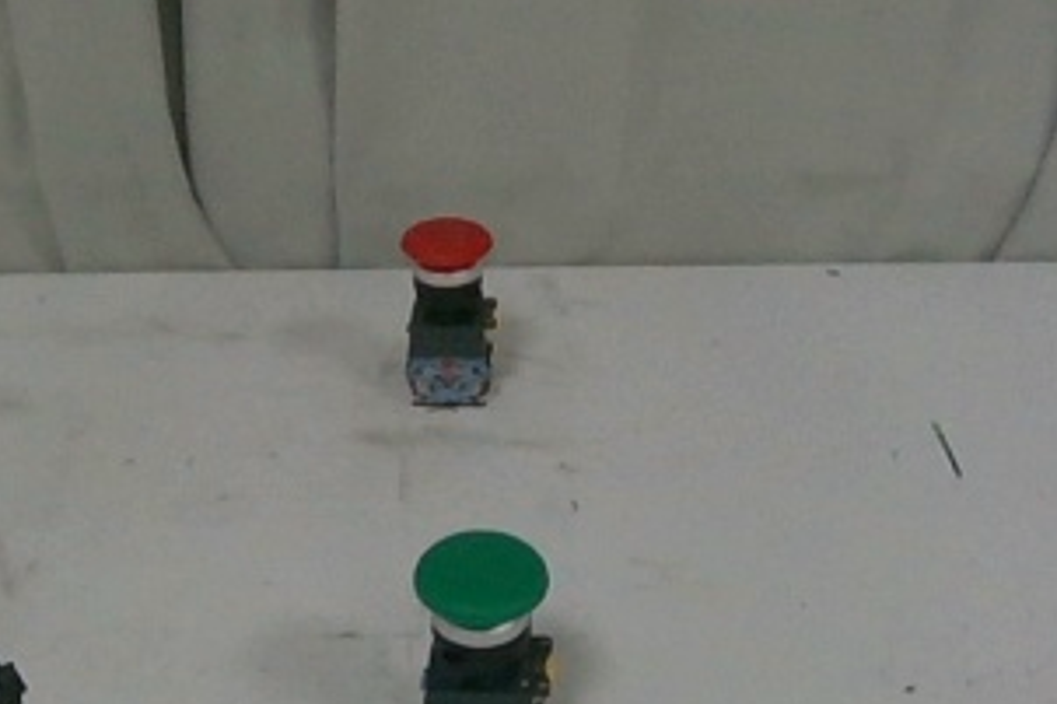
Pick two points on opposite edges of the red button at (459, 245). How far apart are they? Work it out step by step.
Real size ~ 3.6 cm
Edges: (404, 245), (491, 245)
Size in the image = 491 - 404 = 87 px
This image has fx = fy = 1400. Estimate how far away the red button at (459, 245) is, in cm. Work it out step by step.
Depth = focal length * real size / size in the image = 1400 * 3.6 / 87 = 57.9 cm
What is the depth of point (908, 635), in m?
0.480
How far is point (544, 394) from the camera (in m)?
0.616
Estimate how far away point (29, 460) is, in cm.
58.1
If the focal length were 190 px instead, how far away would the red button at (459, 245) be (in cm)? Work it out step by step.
Depth = focal length * real size / size in the image = 190 * 3.6 / 87 = 7.9 cm
